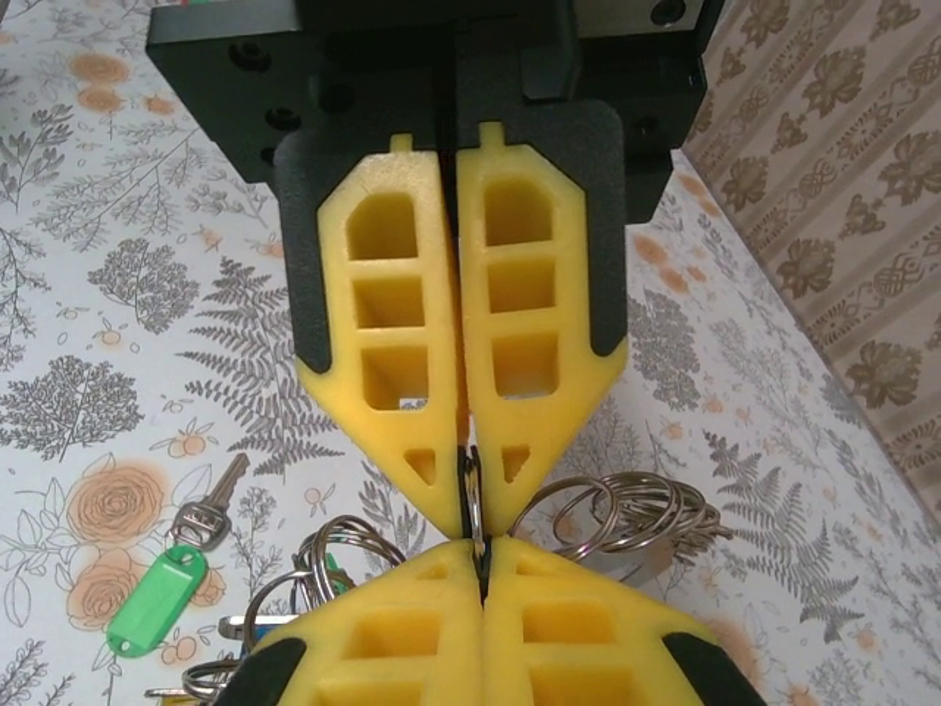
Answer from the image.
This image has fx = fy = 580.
Seen from the wrist camera, if the plain metal key at (200, 525) were carried over to a box held by the gripper, which way would the plain metal key at (200, 525) move, left or right? right
Swinging the camera left or right: which one points it more at the plain metal key at (200, 525)? left
With sorted(objs, key=lambda o: -o.x), would the green tag at (155, 603) appear before or after a detection at the image's centre column? after
